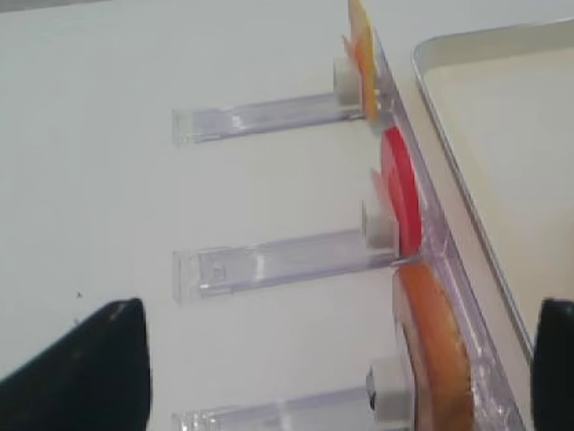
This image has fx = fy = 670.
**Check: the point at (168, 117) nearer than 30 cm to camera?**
no

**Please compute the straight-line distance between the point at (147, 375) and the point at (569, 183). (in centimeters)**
Measured point to point, the point at (147, 375) and the point at (569, 183) are 41.5 cm apart.

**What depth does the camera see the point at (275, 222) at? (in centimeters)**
In this image, the depth of the point at (275, 222) is roughly 47.1 cm.

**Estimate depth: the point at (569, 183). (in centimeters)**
From where the picture was taken, the point at (569, 183) is about 46.8 cm away.

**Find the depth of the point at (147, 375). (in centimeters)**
From where the picture was taken, the point at (147, 375) is about 12.3 cm away.

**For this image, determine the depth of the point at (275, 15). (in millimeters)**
Looking through the camera, the point at (275, 15) is about 642 mm away.

